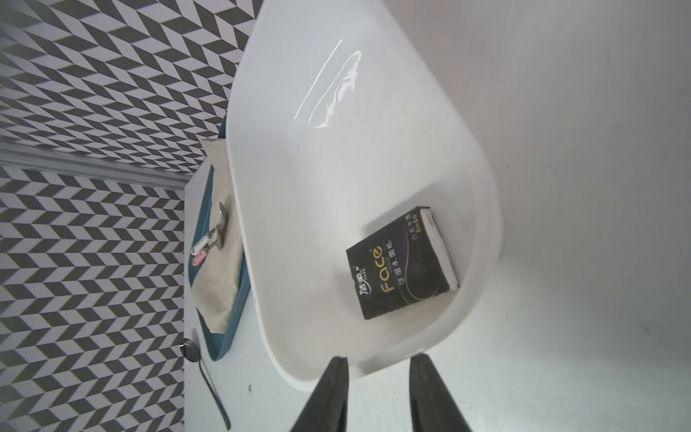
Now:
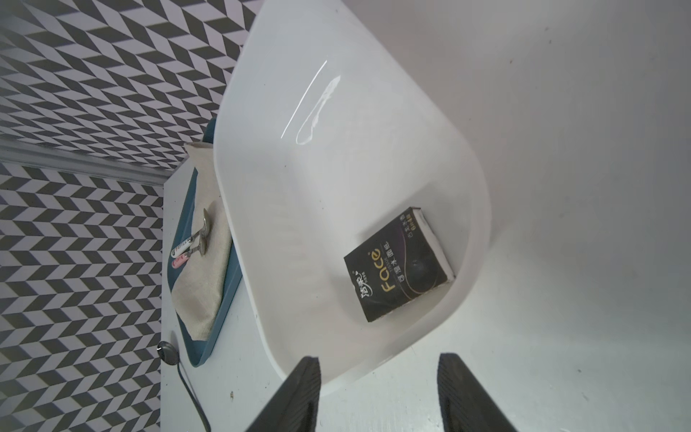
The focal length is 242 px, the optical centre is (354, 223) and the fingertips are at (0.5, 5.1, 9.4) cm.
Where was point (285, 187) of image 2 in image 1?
[298, 168]
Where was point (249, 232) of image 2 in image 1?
[257, 216]
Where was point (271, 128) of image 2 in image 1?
[284, 108]
